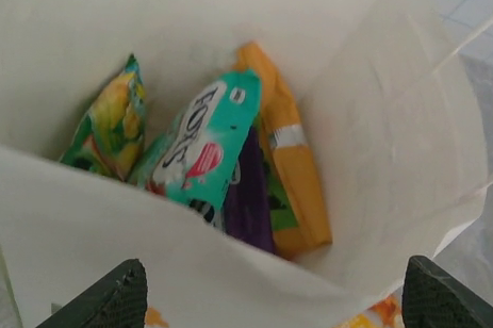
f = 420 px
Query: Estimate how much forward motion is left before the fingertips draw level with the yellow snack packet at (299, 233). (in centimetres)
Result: ~12 cm.
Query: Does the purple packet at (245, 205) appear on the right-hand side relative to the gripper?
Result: No.
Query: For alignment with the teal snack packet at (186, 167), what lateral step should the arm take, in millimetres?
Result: 46 mm to the left.
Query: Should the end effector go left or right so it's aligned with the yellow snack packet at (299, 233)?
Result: Right.
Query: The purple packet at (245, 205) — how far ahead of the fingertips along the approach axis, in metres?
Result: ~0.15 m.
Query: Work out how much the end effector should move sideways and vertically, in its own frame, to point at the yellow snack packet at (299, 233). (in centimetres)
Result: 2 cm to the right; 9 cm down.
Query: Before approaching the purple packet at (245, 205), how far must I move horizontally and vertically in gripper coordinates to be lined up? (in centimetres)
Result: 2 cm to the left; 9 cm down.
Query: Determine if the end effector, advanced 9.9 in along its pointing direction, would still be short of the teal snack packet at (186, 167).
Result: No.
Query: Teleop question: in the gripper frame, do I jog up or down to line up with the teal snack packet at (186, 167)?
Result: Down.
